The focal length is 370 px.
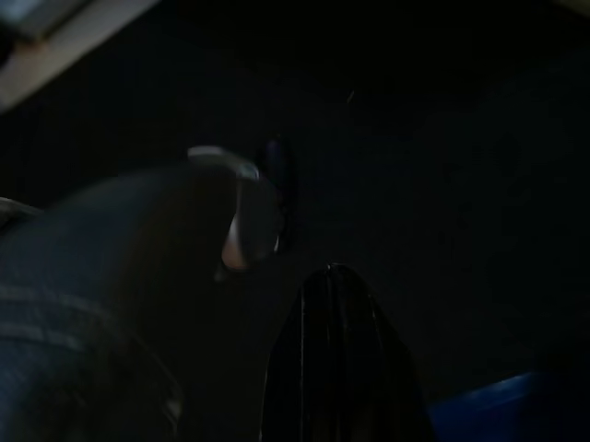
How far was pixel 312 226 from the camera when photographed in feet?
2.132

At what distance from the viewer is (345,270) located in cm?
9.7

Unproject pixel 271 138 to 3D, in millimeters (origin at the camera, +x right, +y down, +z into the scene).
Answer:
(-40, -136, 656)

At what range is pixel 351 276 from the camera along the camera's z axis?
9.4cm

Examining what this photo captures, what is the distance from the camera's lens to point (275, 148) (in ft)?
2.124

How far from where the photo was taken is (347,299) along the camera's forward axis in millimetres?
83

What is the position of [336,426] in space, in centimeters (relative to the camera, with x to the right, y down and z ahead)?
(0.7, 3.4, 6.0)

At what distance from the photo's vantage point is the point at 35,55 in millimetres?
829

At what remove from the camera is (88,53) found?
82.3 cm

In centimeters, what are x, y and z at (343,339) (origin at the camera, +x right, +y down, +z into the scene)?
(1.0, 2.4, 7.3)

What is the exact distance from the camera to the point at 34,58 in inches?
32.68

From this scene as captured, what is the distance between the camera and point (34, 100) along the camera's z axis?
845 millimetres
